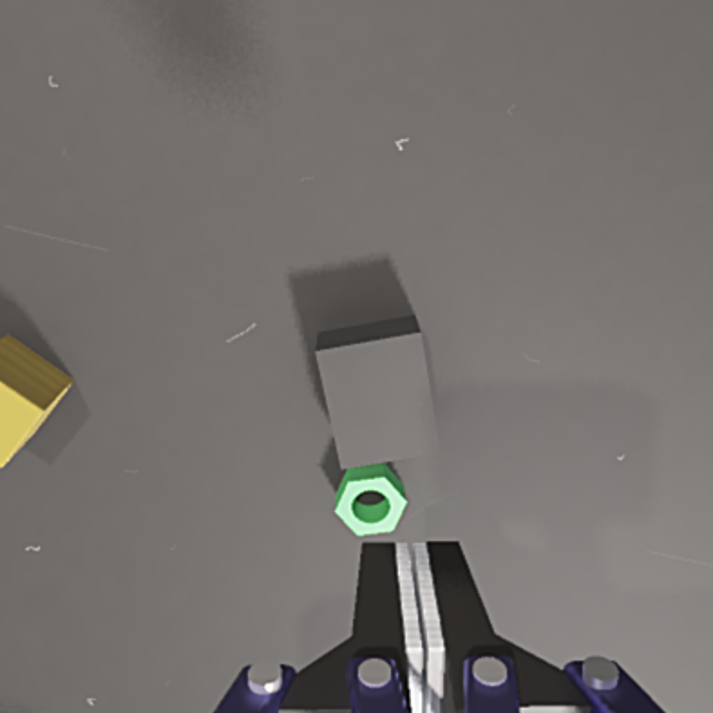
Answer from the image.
Measured from the camera, the farther of the surface at [223, 62] and the surface at [194, 695] is the surface at [194, 695].
The nut seen at [370, 513] has a depth from the camera of 223 mm.
From the nut seen at [370, 513] to the surface at [389, 665] it is 127 mm.
In the real scene, the surface at [0, 158] and the block seen at [377, 391] are separated by 122 mm, point to point.
Of the surface at [0, 158] and the surface at [493, 451], the one with the larger depth is the surface at [493, 451].
From the lens, the block seen at [377, 391] is about 195 mm away.
The distance separating the surface at [218, 350] and the surface at [493, 451] is roughly 92 mm.
